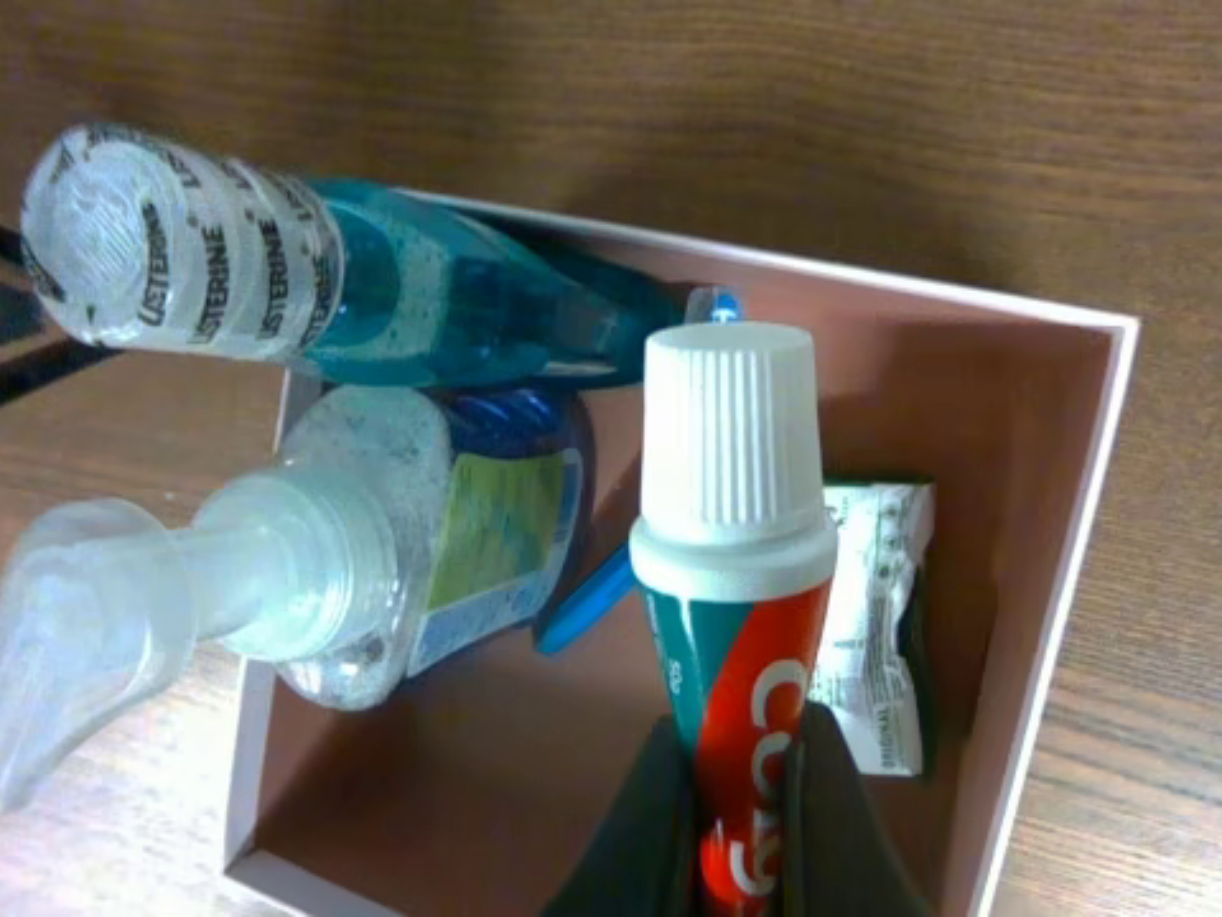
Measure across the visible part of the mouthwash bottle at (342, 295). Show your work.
Actual size ≈ 3.7 cm
Edge pixels: (324, 375), (368, 183)
Apparent size = √((368 - 324)² + (375 - 183)²) = 197 px
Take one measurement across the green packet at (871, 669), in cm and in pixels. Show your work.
Actual size ≈ 8.2 cm
Edge pixels: (871, 482), (871, 773)
Apparent size = 773 - 482 = 291 px
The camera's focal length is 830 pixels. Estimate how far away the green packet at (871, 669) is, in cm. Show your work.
Depth = focal length · actual size / apparent size = 830 · 8.2 / 291 = 23.4 cm
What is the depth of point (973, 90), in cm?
25.2
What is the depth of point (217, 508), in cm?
16.5
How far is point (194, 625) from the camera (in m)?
0.146
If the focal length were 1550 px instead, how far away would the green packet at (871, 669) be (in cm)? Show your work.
Depth = focal length · actual size / apparent size = 1550 · 8.2 / 291 = 43.7 cm
